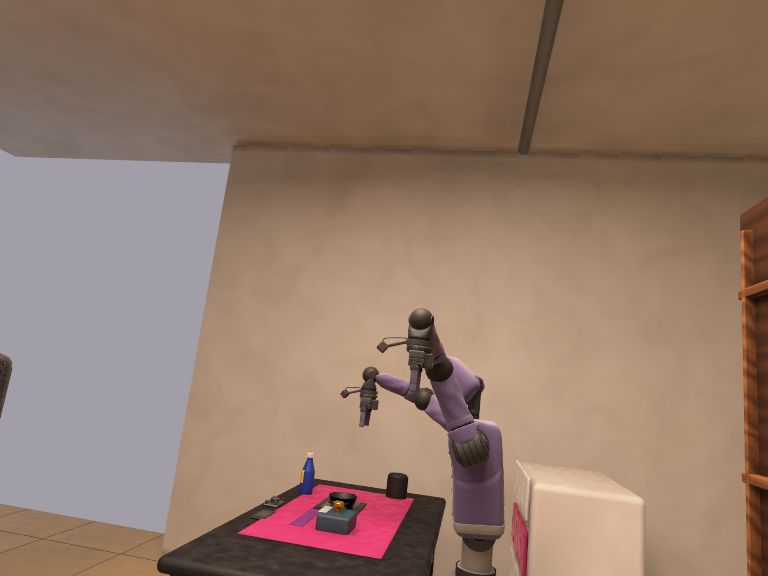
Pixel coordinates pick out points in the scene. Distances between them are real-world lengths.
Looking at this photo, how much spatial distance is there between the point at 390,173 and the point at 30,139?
10.387 ft

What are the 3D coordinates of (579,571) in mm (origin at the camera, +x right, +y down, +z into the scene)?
(787, 1141, 2040)

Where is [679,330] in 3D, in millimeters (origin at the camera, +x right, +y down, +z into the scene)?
(1857, 267, 3186)

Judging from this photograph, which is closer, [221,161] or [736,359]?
[736,359]

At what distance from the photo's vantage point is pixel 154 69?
308.0 centimetres

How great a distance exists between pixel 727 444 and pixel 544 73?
7.907 ft

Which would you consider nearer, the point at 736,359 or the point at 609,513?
the point at 609,513

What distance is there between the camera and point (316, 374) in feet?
11.553

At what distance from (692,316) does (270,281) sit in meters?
2.833

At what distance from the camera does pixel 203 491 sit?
3490mm

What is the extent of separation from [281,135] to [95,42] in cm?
126.9

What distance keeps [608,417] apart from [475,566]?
2.013 m

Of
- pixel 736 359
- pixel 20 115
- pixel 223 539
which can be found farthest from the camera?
pixel 20 115

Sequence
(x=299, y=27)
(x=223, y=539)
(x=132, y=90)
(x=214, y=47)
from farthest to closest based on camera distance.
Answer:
(x=132, y=90) > (x=214, y=47) > (x=299, y=27) > (x=223, y=539)

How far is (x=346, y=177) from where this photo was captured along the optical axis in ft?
12.419

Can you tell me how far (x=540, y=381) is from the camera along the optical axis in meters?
3.264

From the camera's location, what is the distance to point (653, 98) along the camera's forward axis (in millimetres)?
2817

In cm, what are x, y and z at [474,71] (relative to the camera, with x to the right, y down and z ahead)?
(49.2, -117.7, 275.7)

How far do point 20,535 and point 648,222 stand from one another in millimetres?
4744

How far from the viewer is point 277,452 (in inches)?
136.13

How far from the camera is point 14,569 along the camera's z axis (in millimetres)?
2943

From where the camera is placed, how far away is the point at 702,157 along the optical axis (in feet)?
11.078

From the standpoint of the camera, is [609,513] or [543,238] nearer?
[609,513]
